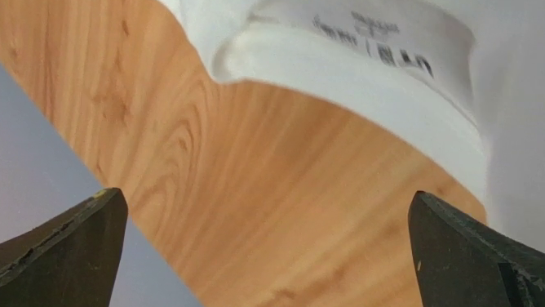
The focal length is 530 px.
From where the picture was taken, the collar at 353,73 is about 216 millimeters away.
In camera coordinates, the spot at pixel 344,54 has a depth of 214 millimeters.
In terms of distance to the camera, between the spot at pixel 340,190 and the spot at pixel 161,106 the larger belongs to the spot at pixel 161,106.
